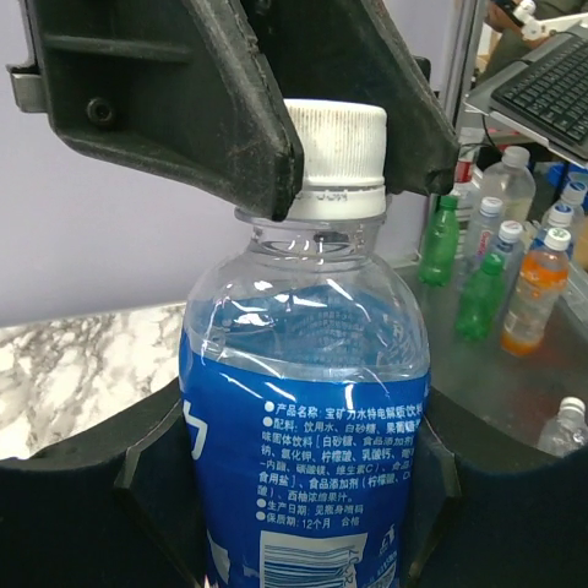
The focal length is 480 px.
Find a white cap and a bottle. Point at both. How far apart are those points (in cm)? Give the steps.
White cap: pixel (341, 134), depth ≈ 8.9 cm
Bottle: pixel (303, 348), depth ≈ 9.1 cm
Offset across the image ≈ 4.1 cm
Depth offset = 9.1 − 8.9 = 0.2 cm
Straight-line distance = √(offset across the image² + depth offset²) = √(4.1² + 0.2²) = 4.1 cm
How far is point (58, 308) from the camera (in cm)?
85.1
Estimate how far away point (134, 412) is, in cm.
9.6
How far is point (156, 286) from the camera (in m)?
0.875
